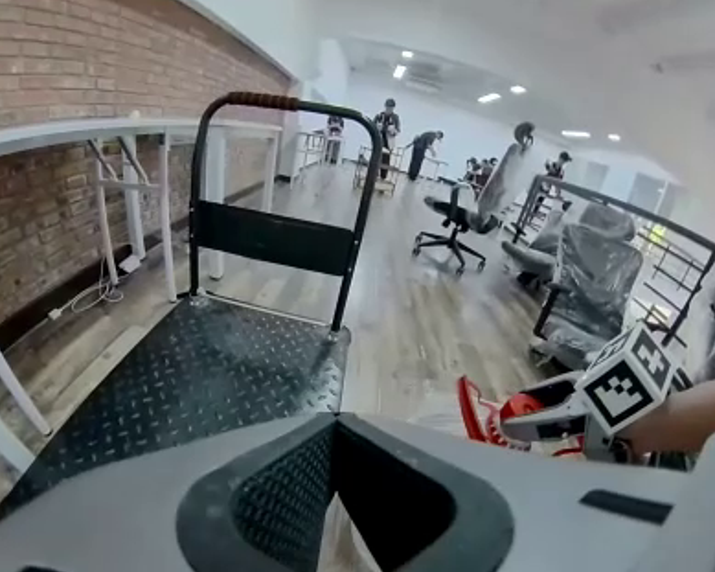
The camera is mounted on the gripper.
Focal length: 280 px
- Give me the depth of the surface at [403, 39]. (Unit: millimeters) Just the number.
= 2755
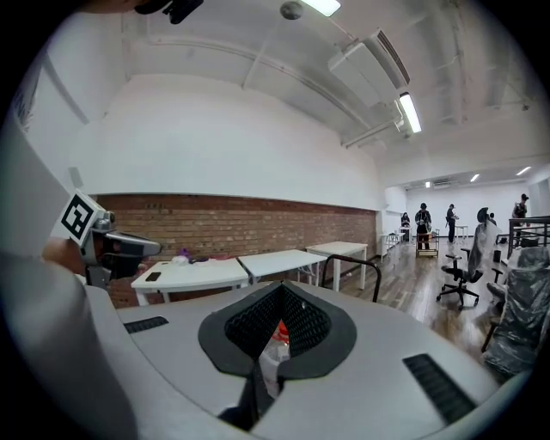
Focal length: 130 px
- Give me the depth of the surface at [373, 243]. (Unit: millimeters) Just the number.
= 3187
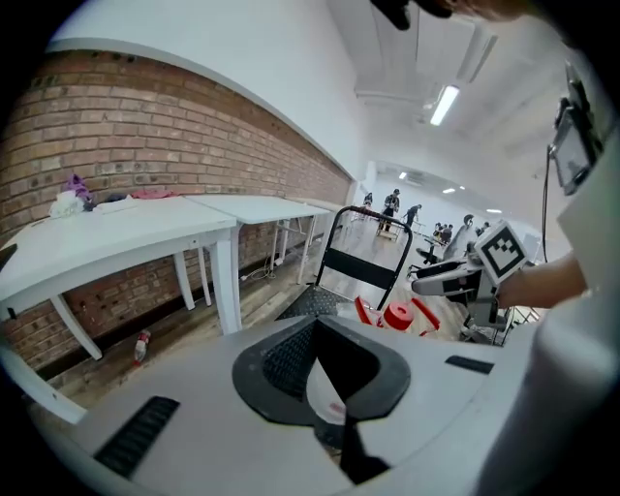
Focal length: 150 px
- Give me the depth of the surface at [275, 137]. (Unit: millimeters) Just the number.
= 1066
